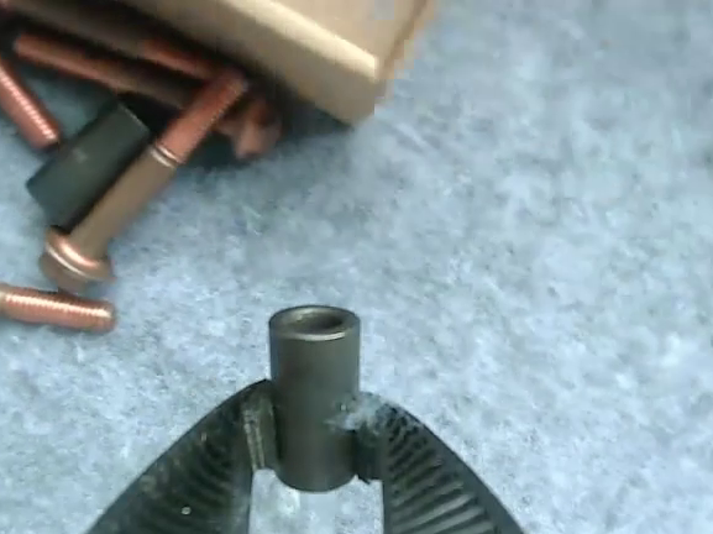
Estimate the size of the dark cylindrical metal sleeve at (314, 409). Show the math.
Physical size: about 3.8 cm
Endpoints: (314, 305), (314, 491)
Size in the image = 491 - 305 = 186 px
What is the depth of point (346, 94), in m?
0.13
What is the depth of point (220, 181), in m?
0.16
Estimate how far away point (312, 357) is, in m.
0.10
